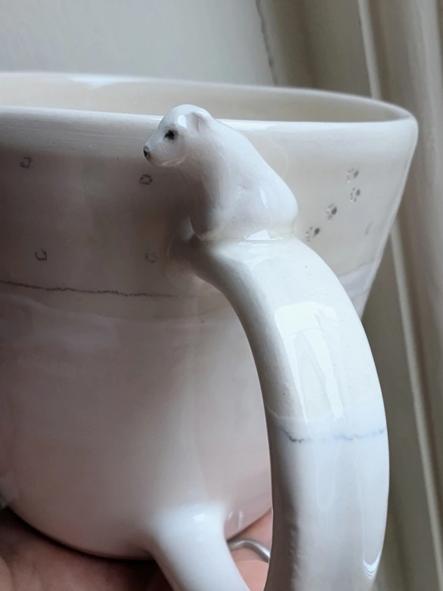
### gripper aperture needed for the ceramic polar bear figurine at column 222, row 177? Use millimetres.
16 millimetres

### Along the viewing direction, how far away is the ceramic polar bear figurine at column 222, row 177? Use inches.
6.1 inches

